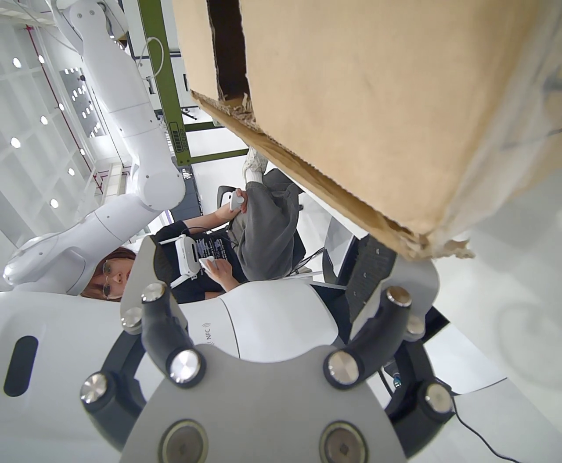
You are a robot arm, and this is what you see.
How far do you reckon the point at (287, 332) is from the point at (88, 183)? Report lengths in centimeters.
737.4 centimeters.
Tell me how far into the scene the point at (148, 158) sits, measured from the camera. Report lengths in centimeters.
42.0 centimeters.
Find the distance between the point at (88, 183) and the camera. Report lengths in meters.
5.513 meters.
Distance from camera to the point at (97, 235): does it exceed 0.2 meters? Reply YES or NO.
YES.
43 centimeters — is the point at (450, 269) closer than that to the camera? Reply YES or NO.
YES.
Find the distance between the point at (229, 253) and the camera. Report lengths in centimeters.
91.6 centimeters.
